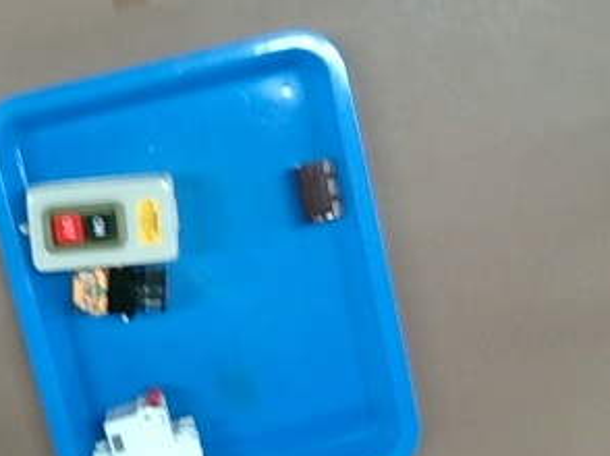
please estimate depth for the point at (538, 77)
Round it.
25 inches

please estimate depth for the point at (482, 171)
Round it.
25 inches

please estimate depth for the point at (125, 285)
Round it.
22 inches

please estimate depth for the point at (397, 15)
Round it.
24 inches

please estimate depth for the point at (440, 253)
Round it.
25 inches

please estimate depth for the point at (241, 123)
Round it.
23 inches

